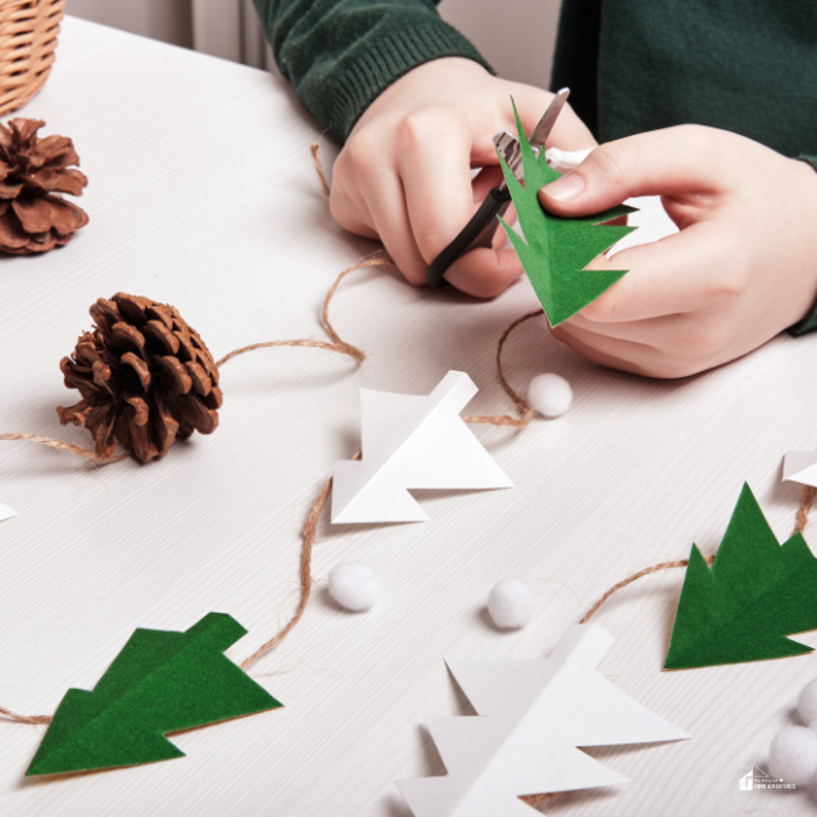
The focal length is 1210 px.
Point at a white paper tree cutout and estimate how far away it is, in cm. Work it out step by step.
Location: (533, 730)
Edge pixels: (405, 795), (617, 689)
Size in the image = sqrt((617 - 405)**2 + (795 - 689)**2) = 237 px
Physical size ~ 7.5 cm
Distance = focal length * physical size / size in the image = 1210 * 7.5 / 237 = 38.3 cm
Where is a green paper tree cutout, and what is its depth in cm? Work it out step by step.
Location: (151, 700)
Edge pixels: (26, 771), (244, 632)
Size in the image = sqrt((244 - 26)**2 + (771 - 632)**2) = 259 px
Physical size ~ 8.2 cm
Distance = focal length * physical size / size in the image = 1210 * 8.2 / 259 = 38.3 cm
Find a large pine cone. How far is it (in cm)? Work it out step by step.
Location: (140, 379)
Edge pixels: (100, 298), (172, 444)
Size in the image = sqrt((172 - 100)**2 + (444 - 298)**2) = 163 px
Physical size ~ 5.8 cm
Distance = focal length * physical size / size in the image = 1210 * 5.8 / 163 = 43.1 cm
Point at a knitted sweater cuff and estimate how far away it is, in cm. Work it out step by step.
Location: (390, 68)
Edge pixels: (327, 112), (455, 29)
Size in the image = sqrt((455 - 327)**2 + (112 - 29)**2) = 153 px
Physical size ~ 7.7 cm
Distance = focal length * physical size / size in the image = 1210 * 7.7 / 153 = 60.9 cm
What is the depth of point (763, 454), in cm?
46.7
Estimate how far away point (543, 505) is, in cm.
44.5
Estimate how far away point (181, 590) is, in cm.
41.3
